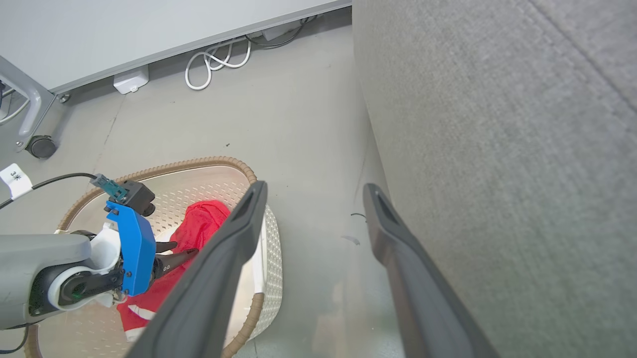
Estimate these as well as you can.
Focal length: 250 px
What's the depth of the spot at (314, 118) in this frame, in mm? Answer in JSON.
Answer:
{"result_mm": 523}
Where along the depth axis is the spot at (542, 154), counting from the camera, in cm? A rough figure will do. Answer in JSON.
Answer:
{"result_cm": 9}
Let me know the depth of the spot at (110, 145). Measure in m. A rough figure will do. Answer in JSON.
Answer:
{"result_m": 0.61}
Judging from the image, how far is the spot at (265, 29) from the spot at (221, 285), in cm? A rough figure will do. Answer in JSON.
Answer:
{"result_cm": 70}
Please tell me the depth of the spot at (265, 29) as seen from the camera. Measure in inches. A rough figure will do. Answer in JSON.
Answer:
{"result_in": 24}
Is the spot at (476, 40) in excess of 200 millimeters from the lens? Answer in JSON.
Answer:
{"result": false}
